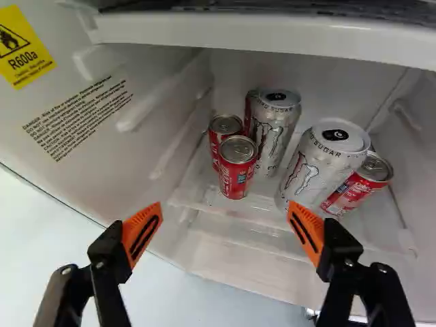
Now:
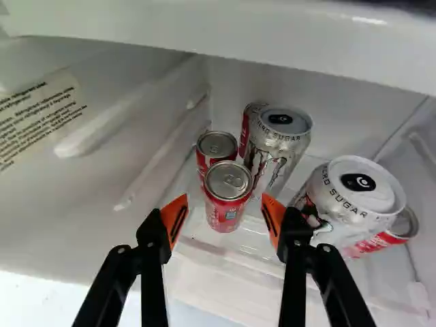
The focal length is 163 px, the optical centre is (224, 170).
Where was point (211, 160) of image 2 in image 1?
[222, 136]
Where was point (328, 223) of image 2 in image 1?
[314, 167]
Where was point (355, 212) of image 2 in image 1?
[333, 154]
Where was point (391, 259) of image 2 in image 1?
[382, 214]
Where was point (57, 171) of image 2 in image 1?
[118, 141]
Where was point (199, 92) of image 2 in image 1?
[206, 84]
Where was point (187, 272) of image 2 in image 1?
[204, 251]
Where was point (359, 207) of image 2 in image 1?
[335, 150]
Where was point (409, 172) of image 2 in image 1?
[395, 138]
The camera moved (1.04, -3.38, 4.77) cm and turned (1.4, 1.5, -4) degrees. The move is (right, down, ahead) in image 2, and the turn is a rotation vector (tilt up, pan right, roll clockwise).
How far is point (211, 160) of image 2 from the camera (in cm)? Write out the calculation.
In image 1: (222, 136)
Lens distortion: small
Without the rotation = (222, 136) rotated by (-1.4, -1.5, 4) degrees = (220, 140)
Disparity in y = 140 - 160 = -20 px
Pixels from centre = 140 - 170 = -30 px
Depth = (focal length × move down - pixels from centre × move ahead) / disparity = (163 × (-3.38) - (-30) × 4.77) / (-20) = (-550.94 - (-143.1)) / (-20) = -407.84 / (-20) = 20.4 cm
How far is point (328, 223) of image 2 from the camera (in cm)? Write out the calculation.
In image 1: (314, 167)
Lens distortion: small
Without the rotation = (314, 167) rotated by (-1.4, -1.5, 4) degrees = (308, 177)
Disparity in y = 177 - 223 = -46 px
Pixels from centre = 177 - 170 = 7 px
Depth = (focal length × move down - pixels from centre × move ahead) / disparity = (163 × (-3.38) - 7 × 4.77) / (-46) = (-550.94 - 33.39) / (-46) = -584.33 / (-46) = 12.7 cm
